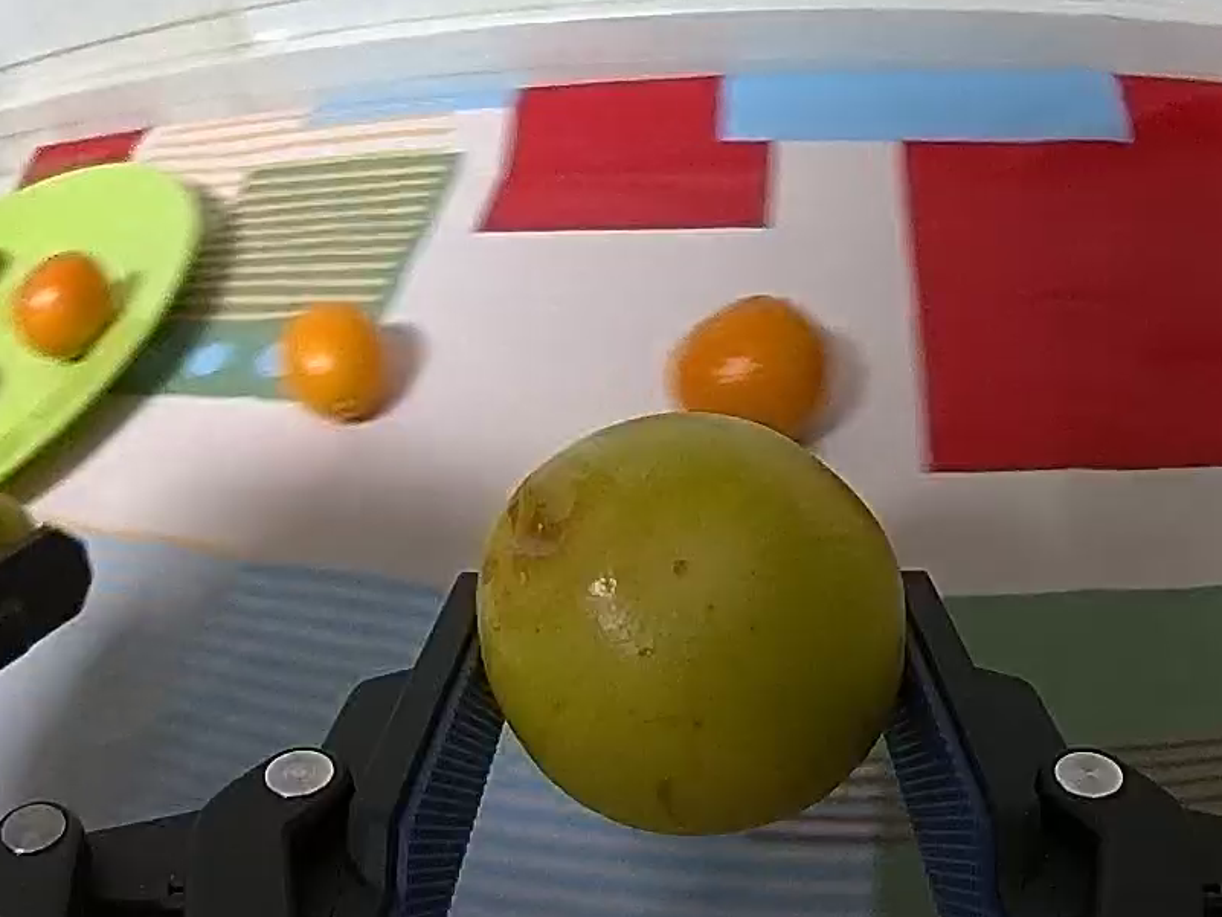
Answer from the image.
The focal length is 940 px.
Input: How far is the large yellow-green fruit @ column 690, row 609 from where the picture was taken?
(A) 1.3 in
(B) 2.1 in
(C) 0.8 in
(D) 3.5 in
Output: (D)
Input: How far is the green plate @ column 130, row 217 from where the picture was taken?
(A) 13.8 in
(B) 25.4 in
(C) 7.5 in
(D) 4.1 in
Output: (A)
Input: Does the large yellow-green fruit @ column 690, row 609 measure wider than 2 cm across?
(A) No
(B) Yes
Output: (B)
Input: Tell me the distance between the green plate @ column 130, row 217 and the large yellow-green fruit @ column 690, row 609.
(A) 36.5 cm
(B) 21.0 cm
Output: (A)
